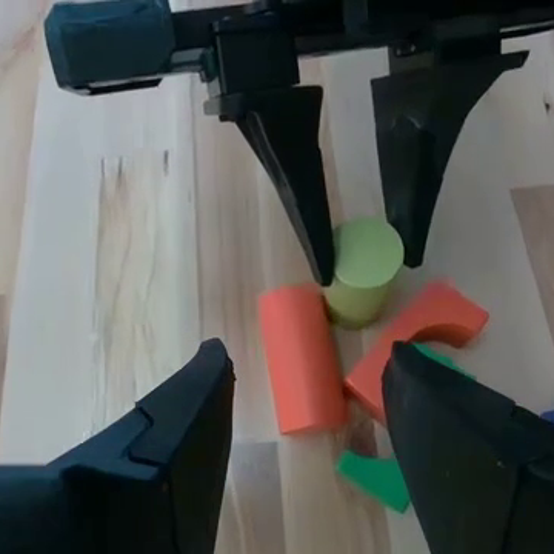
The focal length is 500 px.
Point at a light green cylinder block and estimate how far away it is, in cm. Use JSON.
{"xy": [370, 251], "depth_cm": 18.8}
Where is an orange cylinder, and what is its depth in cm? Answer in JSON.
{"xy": [297, 343], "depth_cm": 21.0}
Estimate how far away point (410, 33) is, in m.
0.16
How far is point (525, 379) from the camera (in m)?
0.22
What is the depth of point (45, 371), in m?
0.24
